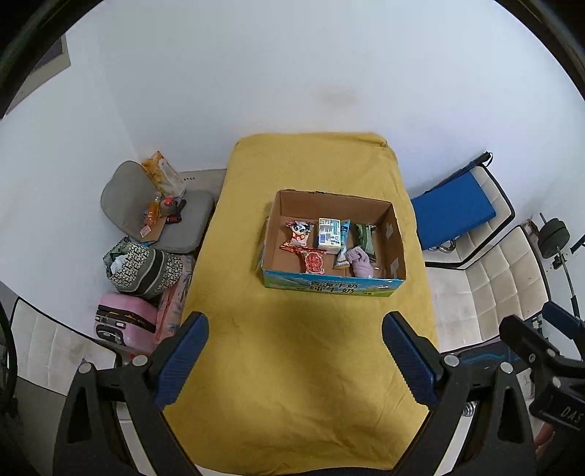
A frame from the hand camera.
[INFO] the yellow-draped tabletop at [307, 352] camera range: 47.7 cm
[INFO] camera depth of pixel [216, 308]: 53.3 cm
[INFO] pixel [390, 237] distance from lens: 58.9 cm
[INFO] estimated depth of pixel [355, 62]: 61.1 cm
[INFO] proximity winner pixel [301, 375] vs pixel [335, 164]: pixel [301, 375]
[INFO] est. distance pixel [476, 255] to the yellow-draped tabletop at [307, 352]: 97.7 cm
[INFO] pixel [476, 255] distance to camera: 85.0 cm
